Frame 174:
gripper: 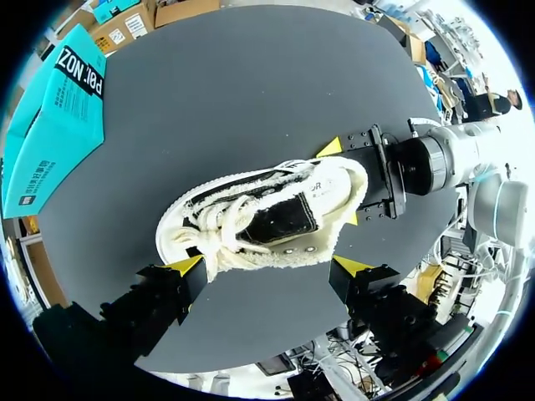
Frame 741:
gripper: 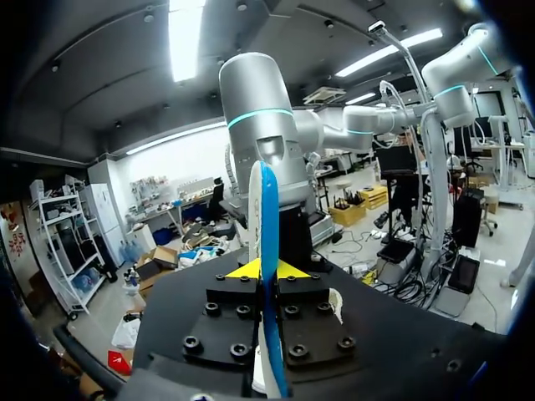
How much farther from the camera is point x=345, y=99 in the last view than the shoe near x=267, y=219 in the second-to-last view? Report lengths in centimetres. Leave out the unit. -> 480.8
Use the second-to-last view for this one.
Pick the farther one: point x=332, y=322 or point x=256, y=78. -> point x=332, y=322
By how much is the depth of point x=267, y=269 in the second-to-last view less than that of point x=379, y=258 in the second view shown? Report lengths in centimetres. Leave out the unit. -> 76.9
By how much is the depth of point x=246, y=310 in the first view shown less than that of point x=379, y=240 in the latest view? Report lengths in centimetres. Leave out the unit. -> 145.8
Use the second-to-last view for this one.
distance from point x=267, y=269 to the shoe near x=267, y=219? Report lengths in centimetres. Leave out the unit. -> 11.6
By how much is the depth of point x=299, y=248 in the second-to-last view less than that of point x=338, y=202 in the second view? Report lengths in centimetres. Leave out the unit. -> 238.1
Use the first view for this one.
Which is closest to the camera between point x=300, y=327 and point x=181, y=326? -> point x=181, y=326
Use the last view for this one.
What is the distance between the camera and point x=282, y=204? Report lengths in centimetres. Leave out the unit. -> 21.0
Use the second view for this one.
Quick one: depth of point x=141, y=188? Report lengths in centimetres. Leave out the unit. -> 391.1
